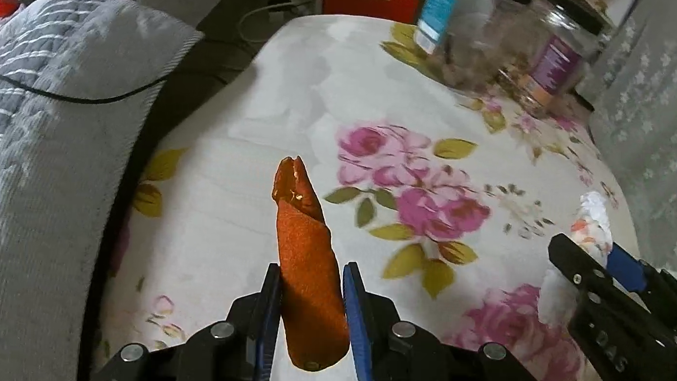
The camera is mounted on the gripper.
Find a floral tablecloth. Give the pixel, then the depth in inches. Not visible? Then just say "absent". (280, 91), 11.9 inches
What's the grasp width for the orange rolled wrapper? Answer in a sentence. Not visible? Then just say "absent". The real width of the orange rolled wrapper is roughly 0.8 inches.
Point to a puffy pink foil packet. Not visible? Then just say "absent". absent
